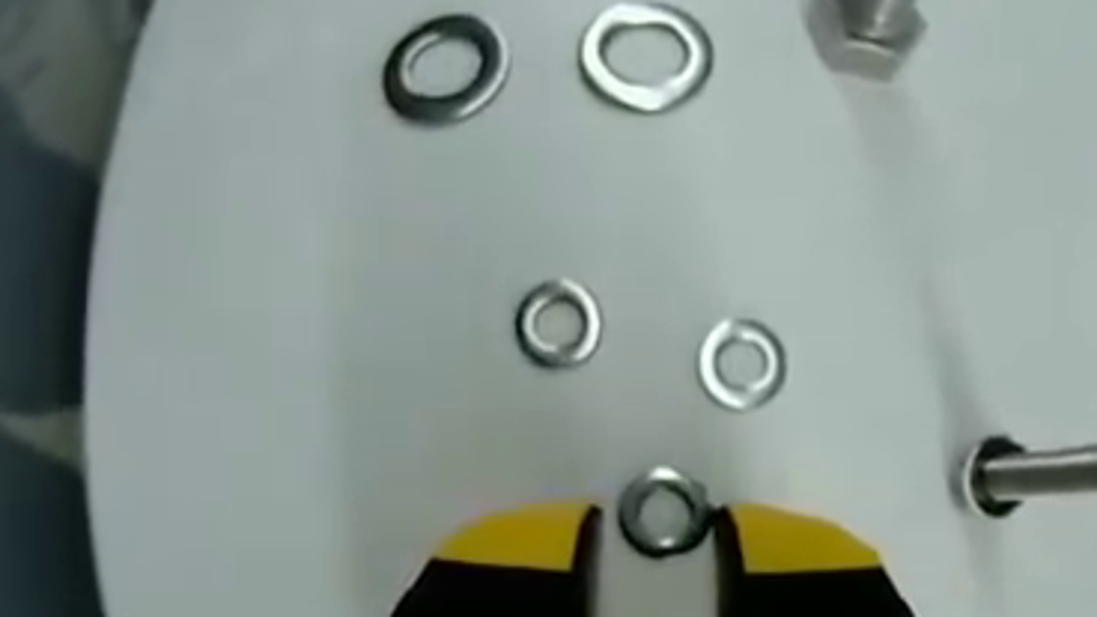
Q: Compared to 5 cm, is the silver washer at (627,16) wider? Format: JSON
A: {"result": false}
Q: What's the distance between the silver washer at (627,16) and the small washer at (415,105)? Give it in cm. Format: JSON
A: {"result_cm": 6.2}
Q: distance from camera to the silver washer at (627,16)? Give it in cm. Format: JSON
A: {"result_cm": 16.7}
